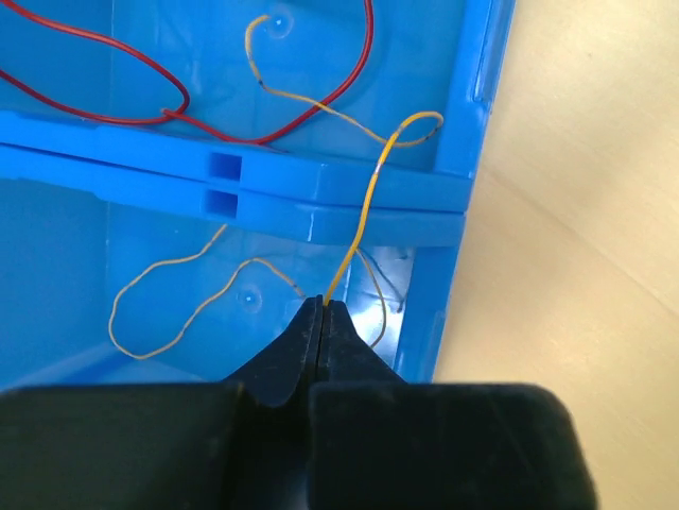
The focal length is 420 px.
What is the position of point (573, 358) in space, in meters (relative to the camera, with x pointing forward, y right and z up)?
(0.201, 0.113, -0.048)

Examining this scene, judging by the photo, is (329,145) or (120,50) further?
(120,50)

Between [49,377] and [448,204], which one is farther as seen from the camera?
[49,377]

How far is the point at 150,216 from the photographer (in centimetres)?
25.7

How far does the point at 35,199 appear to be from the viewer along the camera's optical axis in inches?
8.46

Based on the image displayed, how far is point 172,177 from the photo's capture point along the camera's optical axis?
121mm

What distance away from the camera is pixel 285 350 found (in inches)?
3.73

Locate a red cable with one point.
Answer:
(152, 64)

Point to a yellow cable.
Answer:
(371, 191)

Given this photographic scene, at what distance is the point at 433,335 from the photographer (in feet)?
0.543

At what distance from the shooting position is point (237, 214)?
0.384 feet

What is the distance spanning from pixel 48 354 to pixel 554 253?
0.284m

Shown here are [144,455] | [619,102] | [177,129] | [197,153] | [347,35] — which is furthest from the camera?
[177,129]

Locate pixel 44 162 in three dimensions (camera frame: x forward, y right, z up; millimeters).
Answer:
(134, -98, 32)

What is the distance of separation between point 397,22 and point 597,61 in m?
0.090

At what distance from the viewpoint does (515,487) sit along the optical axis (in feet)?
0.096

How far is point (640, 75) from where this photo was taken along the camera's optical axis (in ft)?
0.566

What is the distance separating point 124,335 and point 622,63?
31.6 centimetres
